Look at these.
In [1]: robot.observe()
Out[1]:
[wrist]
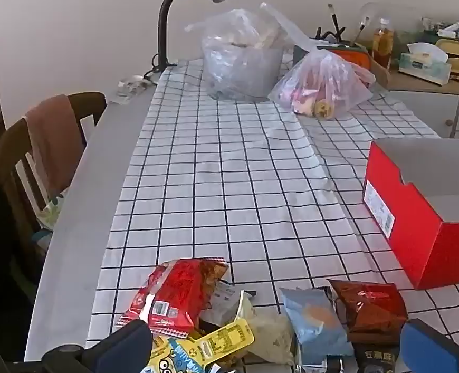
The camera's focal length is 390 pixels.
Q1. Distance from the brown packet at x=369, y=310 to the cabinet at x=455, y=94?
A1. 40.7 in

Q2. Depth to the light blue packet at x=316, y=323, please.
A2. 13.6 in

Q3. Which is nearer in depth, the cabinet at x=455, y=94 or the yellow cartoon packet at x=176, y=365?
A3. The yellow cartoon packet

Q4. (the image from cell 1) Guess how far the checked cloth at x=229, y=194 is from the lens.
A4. 24.5 in

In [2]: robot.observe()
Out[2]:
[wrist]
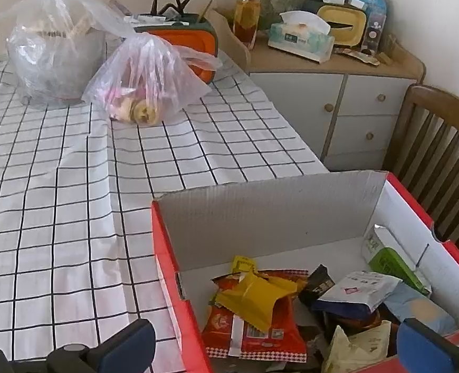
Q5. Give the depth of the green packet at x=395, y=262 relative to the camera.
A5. 16.1 in

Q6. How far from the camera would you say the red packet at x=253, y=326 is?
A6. 13.0 in

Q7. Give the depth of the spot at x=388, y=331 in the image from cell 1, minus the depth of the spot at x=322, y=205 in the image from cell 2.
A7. -3.6 in

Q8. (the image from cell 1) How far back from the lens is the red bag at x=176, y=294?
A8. 15.2 in

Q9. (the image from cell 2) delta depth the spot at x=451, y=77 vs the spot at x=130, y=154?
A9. 15.4 in

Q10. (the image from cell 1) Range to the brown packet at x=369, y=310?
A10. 14.4 in

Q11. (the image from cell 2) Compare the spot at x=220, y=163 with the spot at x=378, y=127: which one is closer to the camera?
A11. The spot at x=220, y=163

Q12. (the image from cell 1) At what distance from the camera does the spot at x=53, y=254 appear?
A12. 20.0 in

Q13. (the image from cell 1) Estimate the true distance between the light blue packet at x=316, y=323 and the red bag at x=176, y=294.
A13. 5.6 in

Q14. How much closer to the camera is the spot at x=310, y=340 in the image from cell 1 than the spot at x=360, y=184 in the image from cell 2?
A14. 4.2 in

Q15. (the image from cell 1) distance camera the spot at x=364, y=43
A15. 47.2 in

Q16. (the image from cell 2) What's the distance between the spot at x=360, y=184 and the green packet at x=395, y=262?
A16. 3.9 in

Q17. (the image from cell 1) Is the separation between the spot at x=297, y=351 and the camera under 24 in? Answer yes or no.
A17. Yes

